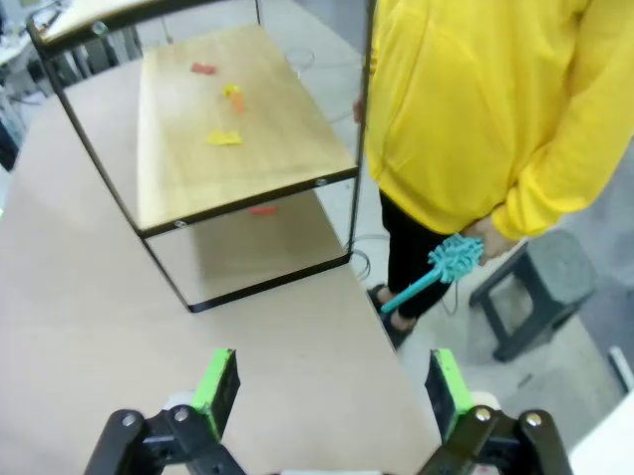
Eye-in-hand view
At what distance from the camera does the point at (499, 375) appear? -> Somewhere near 112.6 cm.
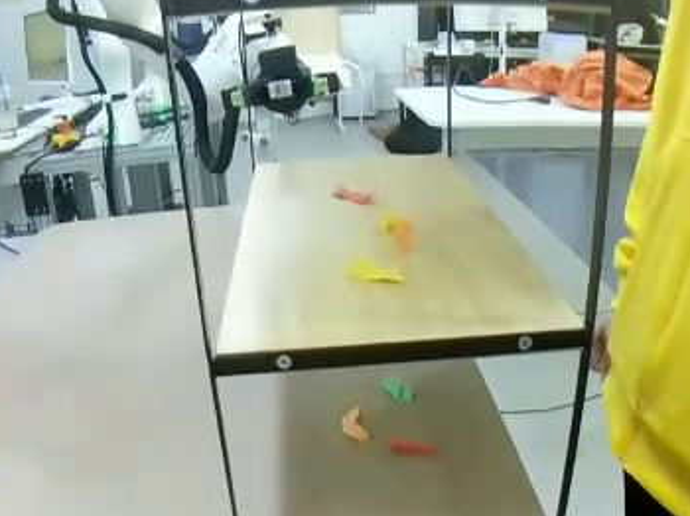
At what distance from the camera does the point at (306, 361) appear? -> Somewhere near 39.3 cm.
